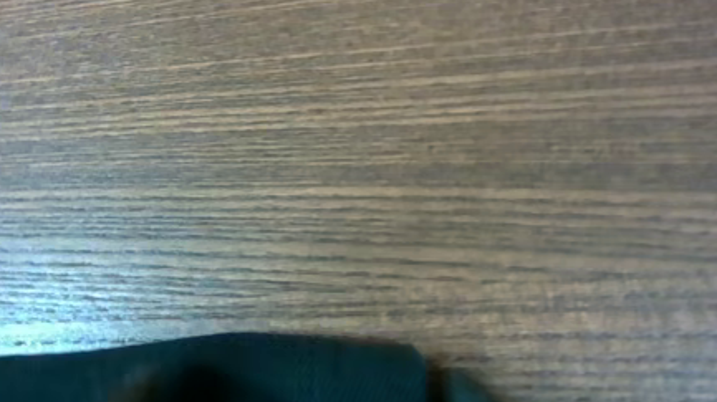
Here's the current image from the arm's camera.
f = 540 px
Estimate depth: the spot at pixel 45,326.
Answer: 0.117 m
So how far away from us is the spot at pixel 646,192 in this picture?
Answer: 0.110 m
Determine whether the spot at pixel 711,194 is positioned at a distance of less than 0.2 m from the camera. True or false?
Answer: True
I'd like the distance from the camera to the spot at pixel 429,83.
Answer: 0.124 m
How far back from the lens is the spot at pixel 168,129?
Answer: 0.129 m
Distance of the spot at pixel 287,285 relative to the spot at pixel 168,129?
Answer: 0.050 m
